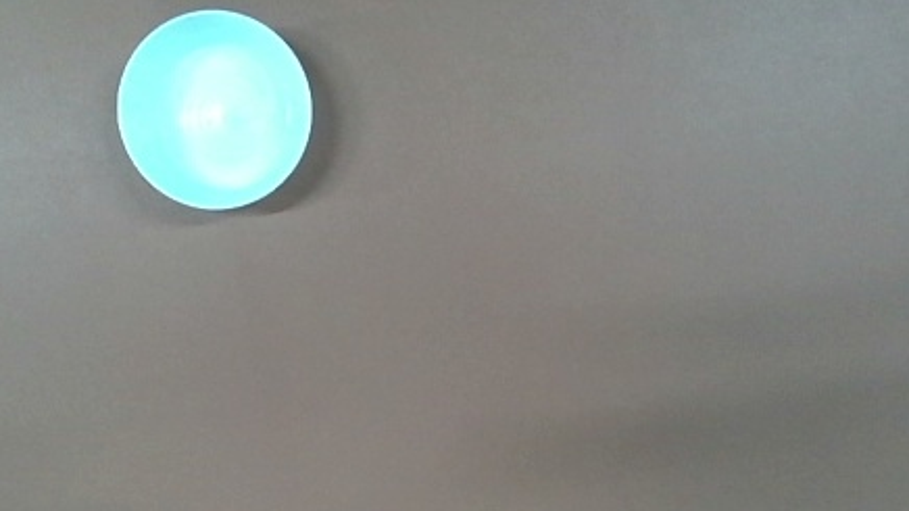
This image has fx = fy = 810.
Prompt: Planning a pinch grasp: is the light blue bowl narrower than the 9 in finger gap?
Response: Yes

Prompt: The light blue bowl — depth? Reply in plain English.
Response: From the lens, the light blue bowl is about 20.7 in away.

